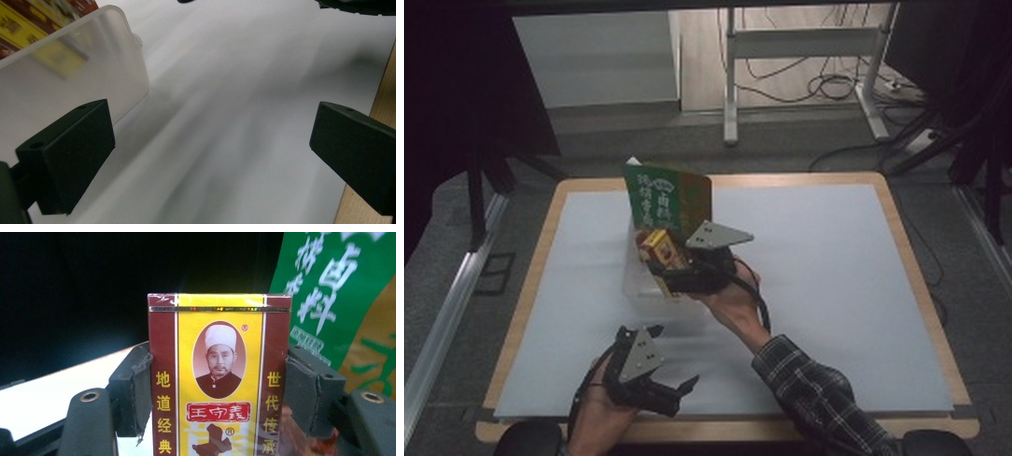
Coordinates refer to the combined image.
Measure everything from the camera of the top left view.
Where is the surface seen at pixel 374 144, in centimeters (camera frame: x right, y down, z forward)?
(5.6, 1.0, 6.4)

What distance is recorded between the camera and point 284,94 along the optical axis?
0.611ft

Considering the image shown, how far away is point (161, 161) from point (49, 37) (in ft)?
0.344

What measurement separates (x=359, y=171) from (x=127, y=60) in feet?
0.503

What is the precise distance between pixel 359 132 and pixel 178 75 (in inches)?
6.67

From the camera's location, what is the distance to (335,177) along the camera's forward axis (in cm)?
13.7

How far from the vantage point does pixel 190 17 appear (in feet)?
0.932

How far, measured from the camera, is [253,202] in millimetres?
132

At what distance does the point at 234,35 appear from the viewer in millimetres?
252

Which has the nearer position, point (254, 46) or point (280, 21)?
point (254, 46)

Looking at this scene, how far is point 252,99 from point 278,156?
58 millimetres

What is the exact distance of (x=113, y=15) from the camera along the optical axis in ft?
0.414

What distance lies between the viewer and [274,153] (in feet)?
0.499

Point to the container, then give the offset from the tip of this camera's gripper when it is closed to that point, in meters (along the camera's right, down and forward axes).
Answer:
(84, 74), offset (-0.083, -0.026, 0.019)

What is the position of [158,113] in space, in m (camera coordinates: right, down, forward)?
(-0.036, 0.001, 0.186)

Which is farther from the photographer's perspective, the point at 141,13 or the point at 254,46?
the point at 141,13

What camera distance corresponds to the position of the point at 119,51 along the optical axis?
146 mm

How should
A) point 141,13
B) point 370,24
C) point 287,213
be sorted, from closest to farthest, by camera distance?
point 287,213 < point 370,24 < point 141,13
